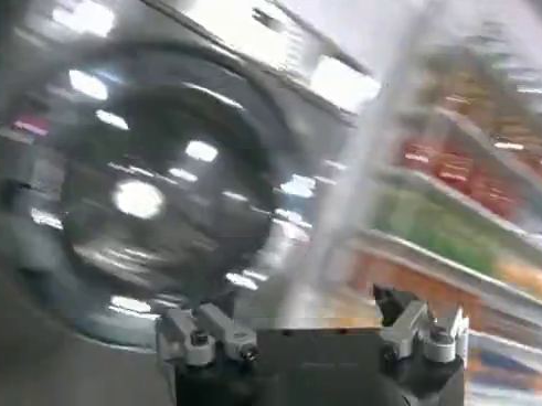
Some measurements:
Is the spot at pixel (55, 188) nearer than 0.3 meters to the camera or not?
No
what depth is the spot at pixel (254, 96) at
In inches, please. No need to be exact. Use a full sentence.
In camera coordinates, the spot at pixel (254, 96) has a depth of 30 inches.
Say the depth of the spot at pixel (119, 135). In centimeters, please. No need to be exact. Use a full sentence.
Relative to the camera, the spot at pixel (119, 135) sits at a depth of 69 centimeters.
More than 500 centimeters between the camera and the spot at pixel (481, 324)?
No
